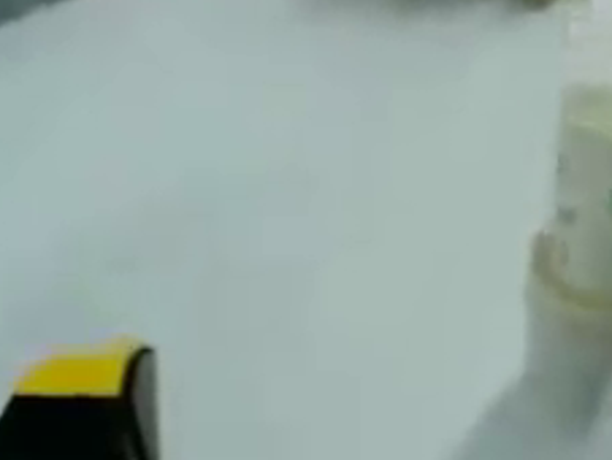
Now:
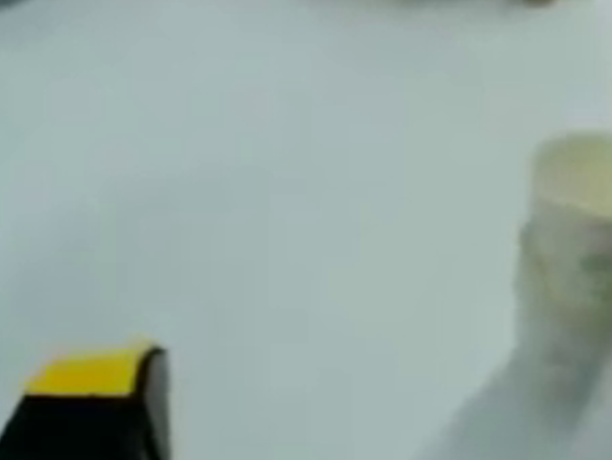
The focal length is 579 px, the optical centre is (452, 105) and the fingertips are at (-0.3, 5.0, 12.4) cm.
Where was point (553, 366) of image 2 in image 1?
[561, 382]
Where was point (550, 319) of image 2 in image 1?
[559, 331]
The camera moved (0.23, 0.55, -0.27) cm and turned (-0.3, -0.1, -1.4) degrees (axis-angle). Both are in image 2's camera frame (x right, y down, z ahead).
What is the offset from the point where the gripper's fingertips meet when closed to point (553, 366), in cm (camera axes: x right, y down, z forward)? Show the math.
Same point in image 1: (561, 382)
Lens distortion: too large to triangulate
Estimated depth: about 29.2 cm
Right of the camera: about 5.6 cm
Down from the camera: about 14.4 cm
From the fingertips = (right, down, depth) - fingertips = (5.6, 14.4, 29.2) - (-0.3, 5.0, 12.4) = (5.9, 9.4, 16.8) cm
Would the fingertips close on that exact spot? no
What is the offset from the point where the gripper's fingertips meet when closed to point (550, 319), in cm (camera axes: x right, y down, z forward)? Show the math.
Same point in image 1: (559, 331)
Lens distortion: too large to triangulate
Estimated depth: about 25.9 cm
Right of the camera: about 4.7 cm
Down from the camera: about 10.2 cm
From the fingertips = (right, down, depth) - fingertips = (4.7, 10.2, 25.9) - (-0.3, 5.0, 12.4) = (5.0, 5.2, 13.5) cm
Would the fingertips close on that exact spot? no
